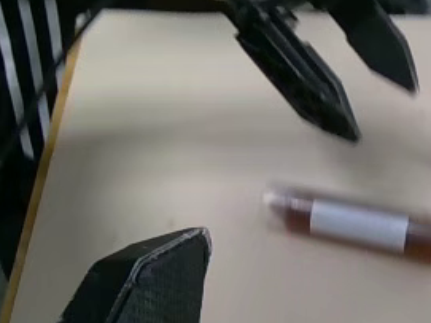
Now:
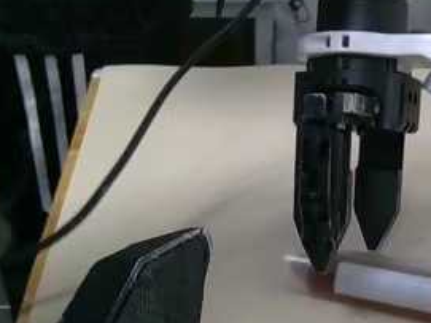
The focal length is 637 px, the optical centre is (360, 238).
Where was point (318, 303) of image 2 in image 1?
[295, 240]
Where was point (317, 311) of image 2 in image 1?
[294, 249]
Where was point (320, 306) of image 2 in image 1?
[297, 243]
